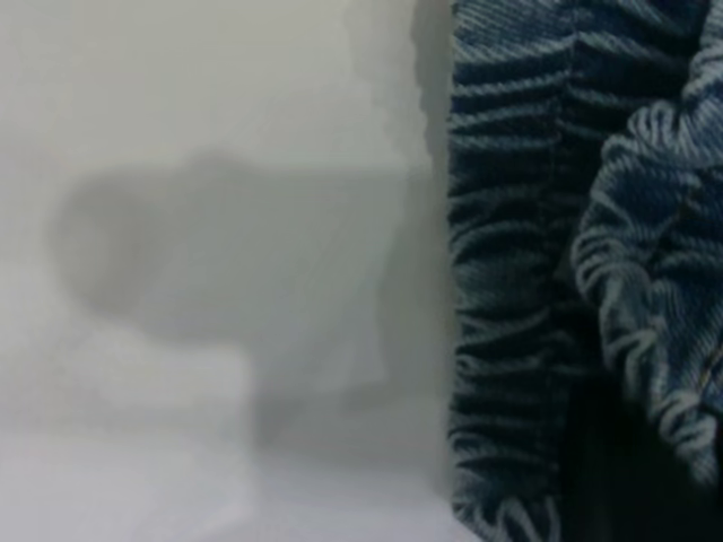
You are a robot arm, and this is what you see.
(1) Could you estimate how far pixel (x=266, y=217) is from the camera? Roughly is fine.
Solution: It's 12 cm away.
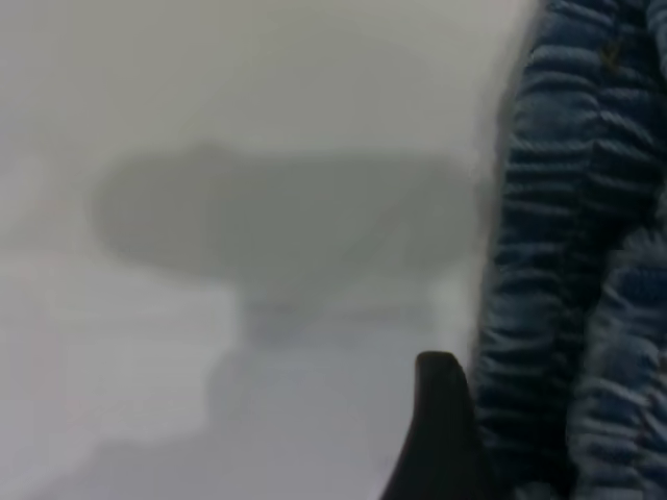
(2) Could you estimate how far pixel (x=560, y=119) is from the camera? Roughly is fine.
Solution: It's 15 cm away.
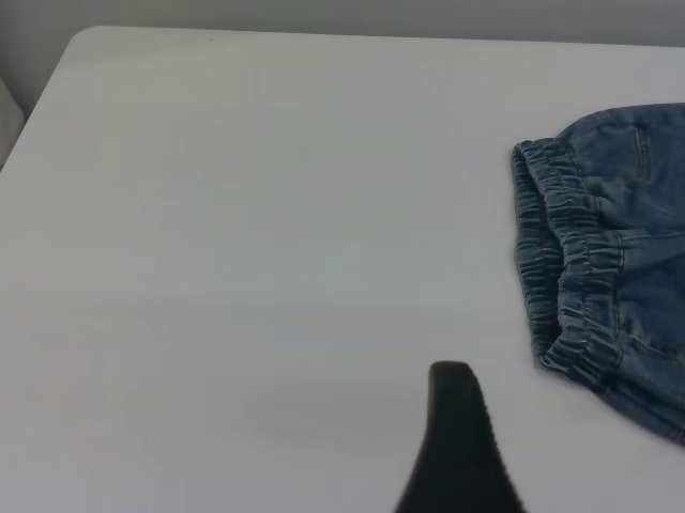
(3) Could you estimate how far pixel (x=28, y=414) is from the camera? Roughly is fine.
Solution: It's 45 cm away.
